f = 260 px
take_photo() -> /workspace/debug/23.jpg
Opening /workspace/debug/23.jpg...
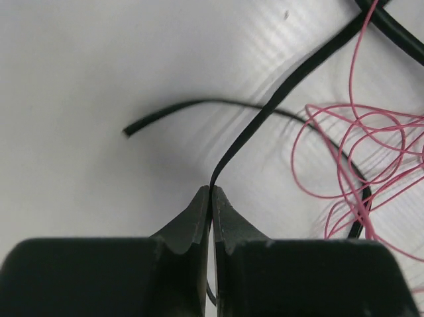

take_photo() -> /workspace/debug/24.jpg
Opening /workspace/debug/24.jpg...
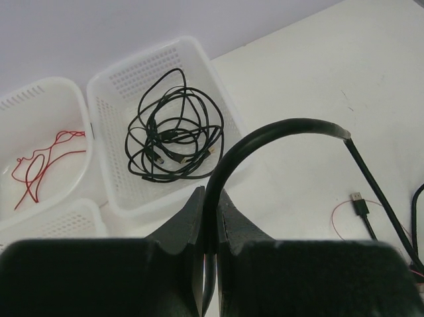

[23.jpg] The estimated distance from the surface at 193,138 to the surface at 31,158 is 3.9 inches.
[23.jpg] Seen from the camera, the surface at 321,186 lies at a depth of 6.1 inches.
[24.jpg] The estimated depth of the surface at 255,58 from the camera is 25.2 inches.
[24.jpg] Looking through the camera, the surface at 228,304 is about 2.7 inches away.
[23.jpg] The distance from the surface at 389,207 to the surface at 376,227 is 0.6 inches.
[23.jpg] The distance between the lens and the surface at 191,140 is 5.8 inches.
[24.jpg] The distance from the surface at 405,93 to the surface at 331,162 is 8.7 inches.
